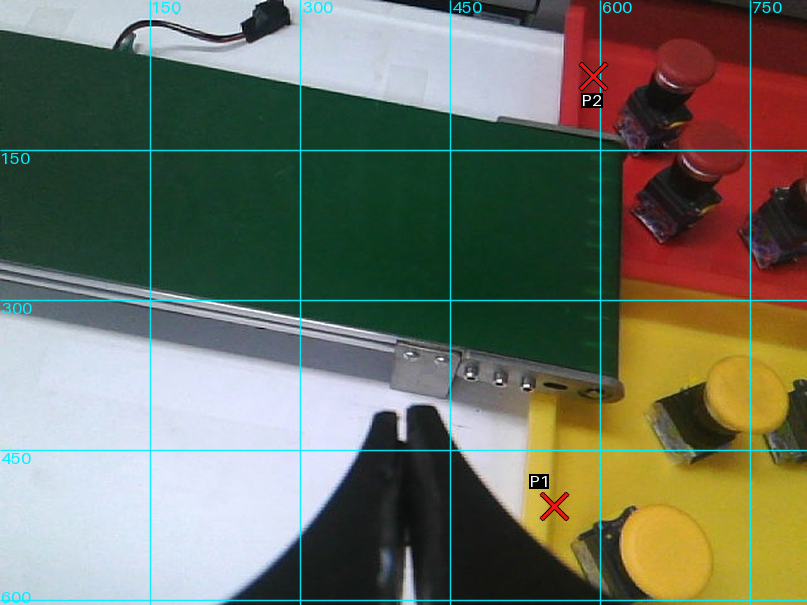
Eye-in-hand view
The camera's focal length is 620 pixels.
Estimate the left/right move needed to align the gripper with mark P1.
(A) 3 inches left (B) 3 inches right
(B)
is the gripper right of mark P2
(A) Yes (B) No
(B)
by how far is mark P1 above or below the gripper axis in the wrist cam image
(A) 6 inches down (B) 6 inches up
(A)
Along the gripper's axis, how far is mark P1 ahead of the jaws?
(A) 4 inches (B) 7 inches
(B)
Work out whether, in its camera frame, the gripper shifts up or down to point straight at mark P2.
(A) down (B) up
(B)
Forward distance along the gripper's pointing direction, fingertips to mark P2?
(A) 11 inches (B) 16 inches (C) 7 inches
(B)
